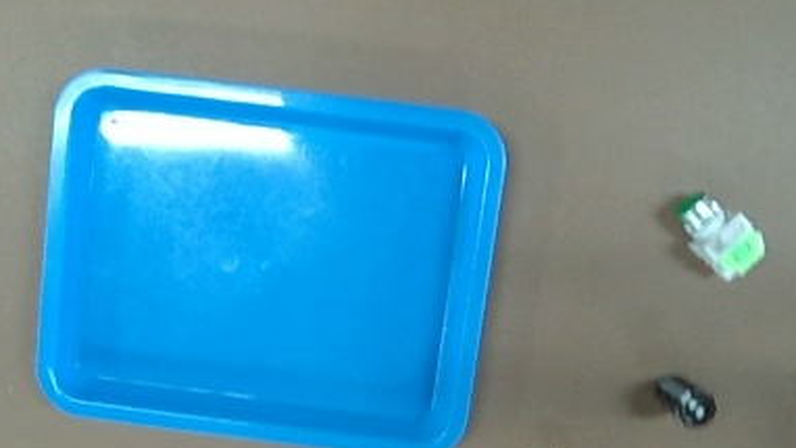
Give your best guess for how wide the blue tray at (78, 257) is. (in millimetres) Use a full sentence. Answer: Side to side, the width of the blue tray at (78, 257) is about 336 millimetres.
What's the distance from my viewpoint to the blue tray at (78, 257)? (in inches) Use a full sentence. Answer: The blue tray at (78, 257) is at a depth of 25 inches.
